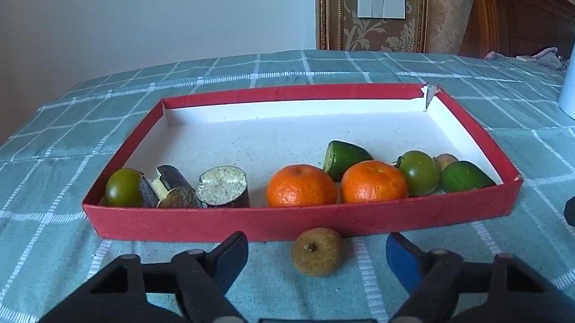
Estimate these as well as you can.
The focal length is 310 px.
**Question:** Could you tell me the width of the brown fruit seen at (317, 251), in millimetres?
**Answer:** 28mm.

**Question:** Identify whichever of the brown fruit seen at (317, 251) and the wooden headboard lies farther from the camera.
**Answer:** The wooden headboard.

